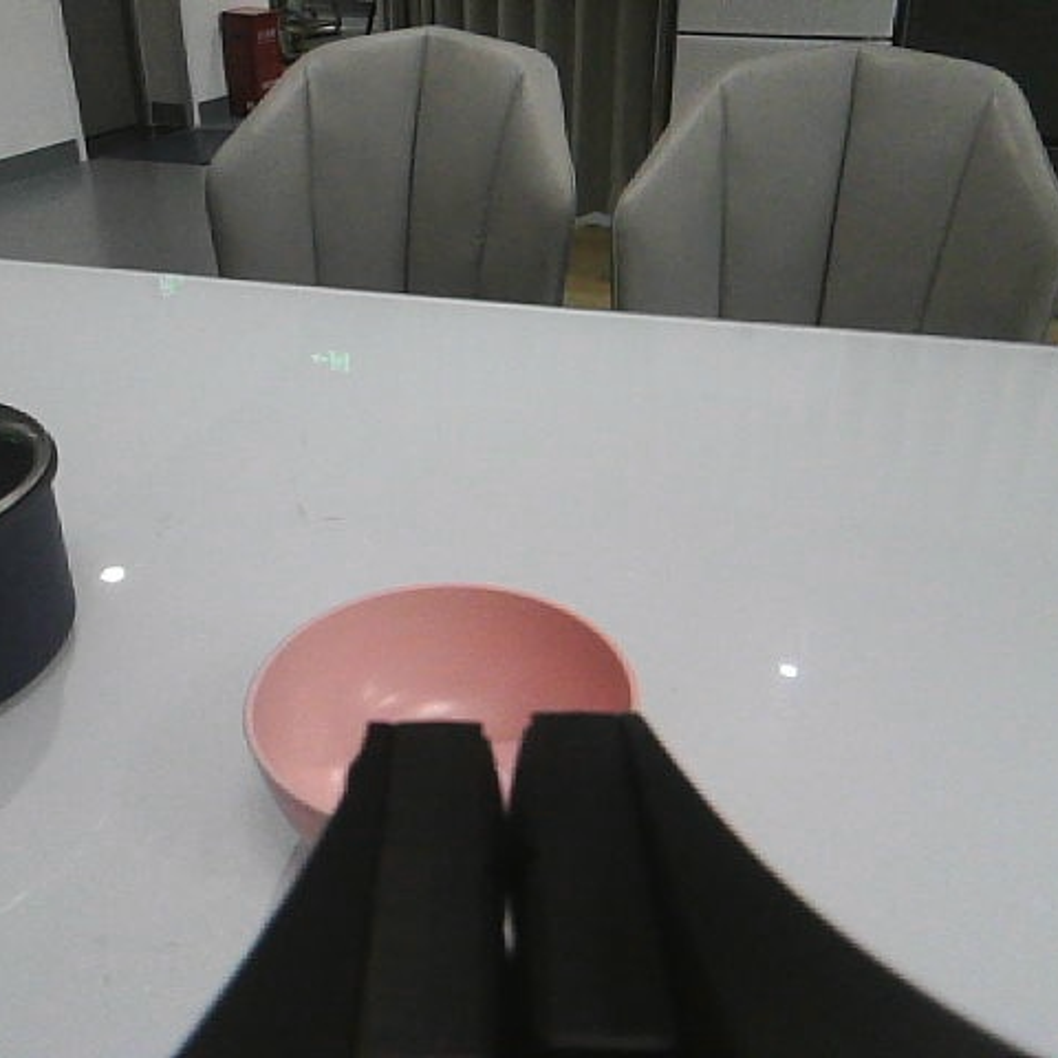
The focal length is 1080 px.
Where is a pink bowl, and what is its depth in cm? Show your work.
Location: (439, 664)
Endpoints: (246, 738), (621, 655)
Size in pixels = √((621 − 246)² + (738 − 655)²) = 384 px
Actual size ≈ 13.7 cm
Distance = focal length × actual size ÷ size in pixels = 1080 × 13.7 ÷ 384 = 38.5 cm
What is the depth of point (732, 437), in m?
0.693
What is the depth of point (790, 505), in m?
0.614
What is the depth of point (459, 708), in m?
0.424
